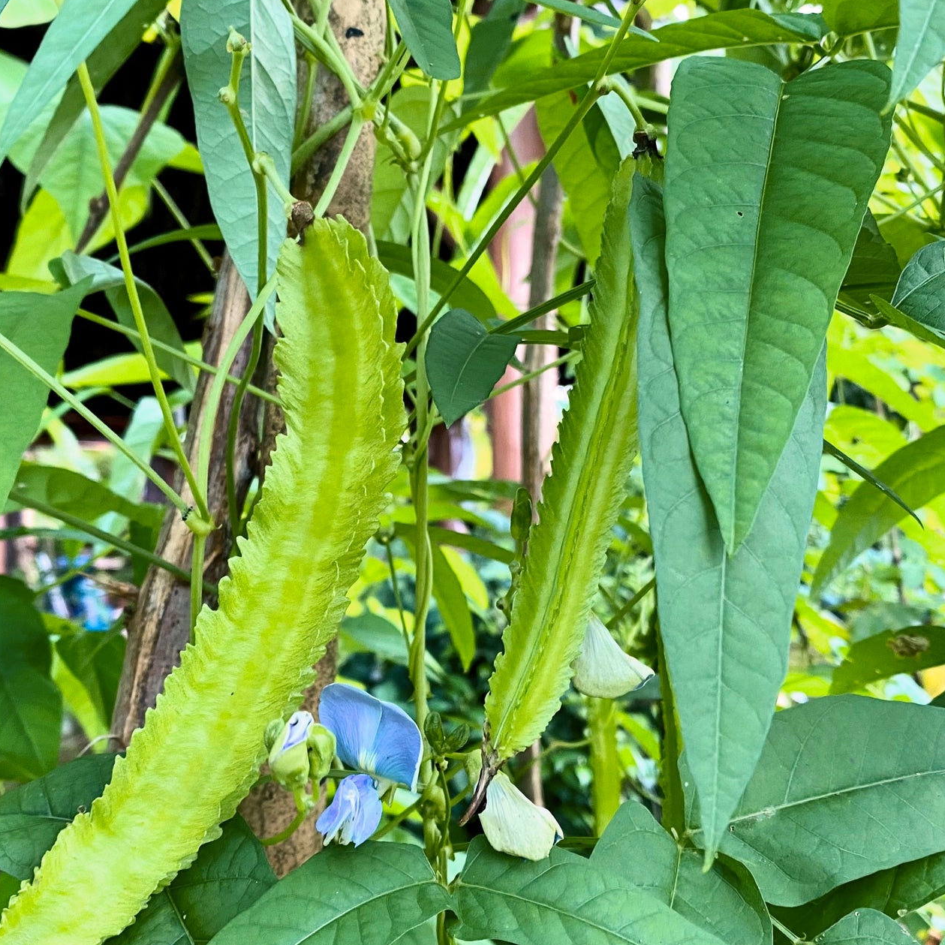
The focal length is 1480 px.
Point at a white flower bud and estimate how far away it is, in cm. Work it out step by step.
Pixel: (606, 665)
Edge pixels: (584, 633), (628, 692)
Apparent size = sqrt((628 - 584)^2 + (692 - 633)^2) = 74 px
Physical size: about 1.8 cm
Depth = focal length * physical size / apparent size = 1480 * 1.8 / 74 = 36.0 cm
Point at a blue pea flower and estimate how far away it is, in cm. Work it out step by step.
Pixel: (372, 735)
Edge pixels: (323, 690), (416, 775)
Apparent size = sqrt((416 - 323)^2 + (775 - 690)^2) = 126 px
Physical size: about 3.0 cm
Depth = focal length * physical size / apparent size = 1480 * 3.0 / 126 = 35.2 cm
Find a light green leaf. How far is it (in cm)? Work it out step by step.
Pixel: (699, 567)
Edge pixels: (654, 184), (710, 854)
Apparent size = sqrt((710 - 654)^2 + (854 - 184)^2) = 672 px
Physical size: about 13.1 cm
Depth = focal length * physical size / apparent size = 1480 * 13.1 / 672 = 28.9 cm
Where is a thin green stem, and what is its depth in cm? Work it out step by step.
Pixel: (133, 293)
Edge pixels: (79, 67), (205, 519)
Apparent size = sqrt((205 - 79)^2 + (519 - 67)^2) = 469 px
Physical size: about 11.6 cm
Depth = focal length * physical size / apparent size = 1480 * 11.6 / 469 = 36.6 cm
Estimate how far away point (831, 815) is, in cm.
36.8
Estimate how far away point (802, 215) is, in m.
0.302
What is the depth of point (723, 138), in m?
0.313
